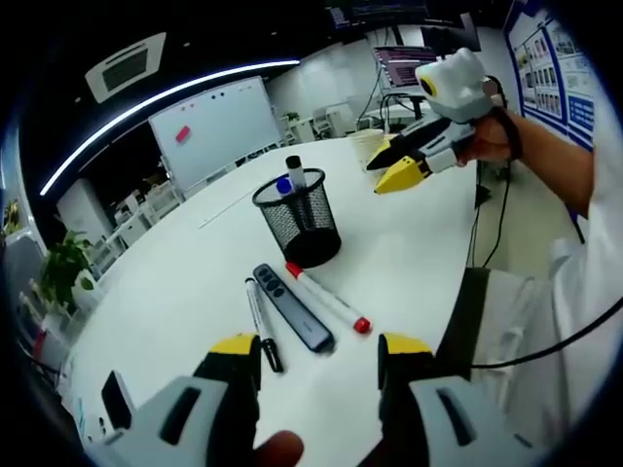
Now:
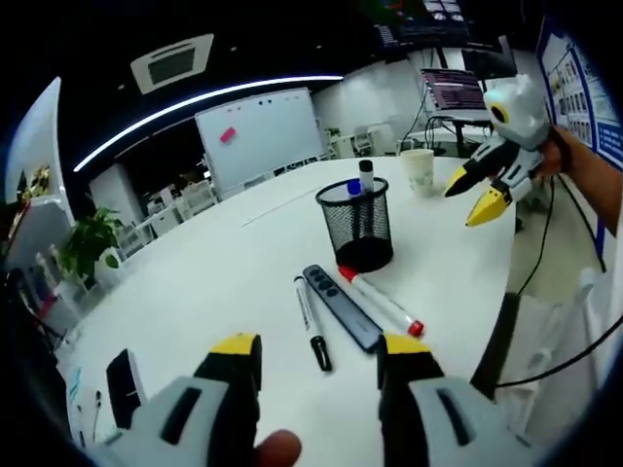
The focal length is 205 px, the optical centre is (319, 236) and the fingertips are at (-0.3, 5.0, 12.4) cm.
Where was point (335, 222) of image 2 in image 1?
[276, 221]
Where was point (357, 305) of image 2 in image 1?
[303, 305]
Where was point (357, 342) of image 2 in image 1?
[304, 343]
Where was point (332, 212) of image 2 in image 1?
[271, 212]
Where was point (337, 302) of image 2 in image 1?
[284, 302]
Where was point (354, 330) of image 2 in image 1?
[301, 330]
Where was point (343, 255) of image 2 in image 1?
[290, 251]
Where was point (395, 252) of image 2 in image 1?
[343, 242]
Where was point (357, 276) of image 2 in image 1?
[303, 273]
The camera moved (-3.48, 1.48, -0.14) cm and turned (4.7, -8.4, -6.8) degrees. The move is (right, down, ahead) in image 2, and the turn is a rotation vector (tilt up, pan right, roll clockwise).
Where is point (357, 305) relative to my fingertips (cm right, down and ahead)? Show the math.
Same point in image 1: (303, 305)
Lens distortion: too large to triangulate
Depth by eye ≈ 19.4 cm
Right of the camera ≈ 3.9 cm
Down from the camera ≈ 6.9 cm
From the fingertips = (right, down, depth) - fingertips = (3.9, 6.9, 19.4) - (-0.3, 5.0, 12.4) = (4.2, 1.9, 7.0) cm
Between the fingers? no
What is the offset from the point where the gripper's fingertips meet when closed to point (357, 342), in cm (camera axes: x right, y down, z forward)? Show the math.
Same point in image 1: (304, 343)
Lens distortion: too large to triangulate
Depth by eye ≈ 15.7 cm
Right of the camera ≈ 3.3 cm
Down from the camera ≈ 9.1 cm
From the fingertips = (right, down, depth) - fingertips = (3.3, 9.1, 15.7) - (-0.3, 5.0, 12.4) = (3.6, 4.1, 3.3) cm
Between the fingers? no
